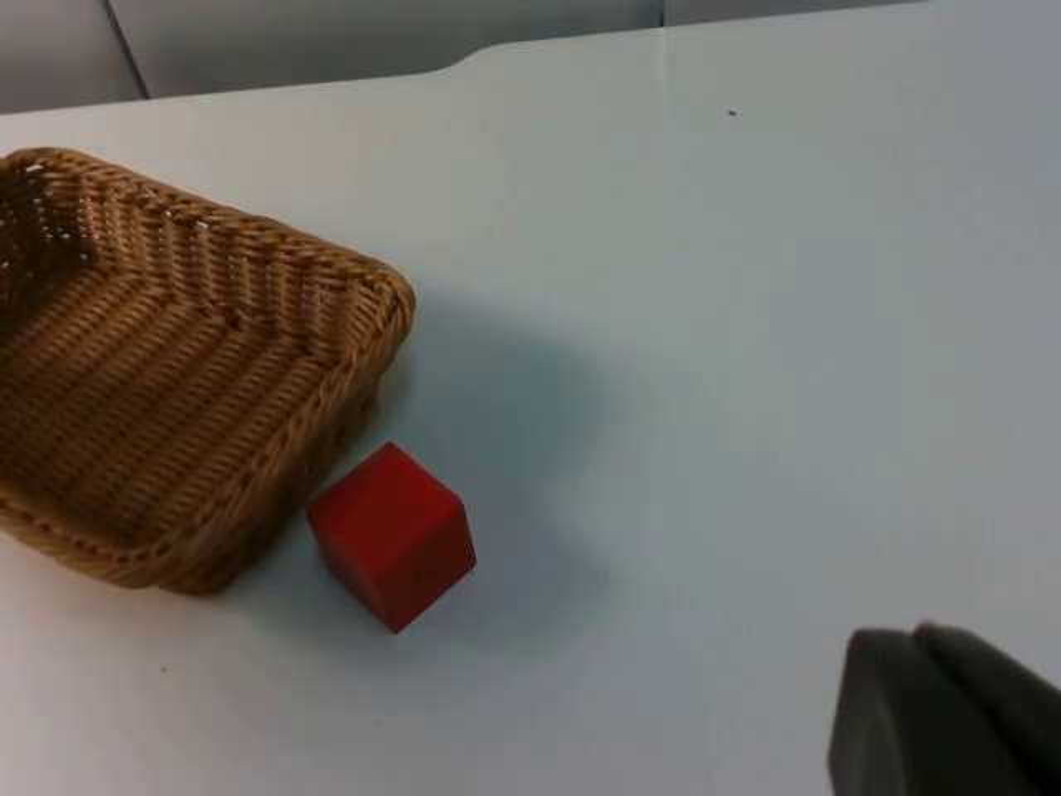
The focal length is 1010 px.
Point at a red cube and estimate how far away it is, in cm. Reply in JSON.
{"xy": [388, 523], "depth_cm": 41.4}
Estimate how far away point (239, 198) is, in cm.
65.1
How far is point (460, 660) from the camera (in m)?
0.43
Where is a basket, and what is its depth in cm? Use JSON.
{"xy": [196, 349], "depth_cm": 55.9}
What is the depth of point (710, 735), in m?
0.40
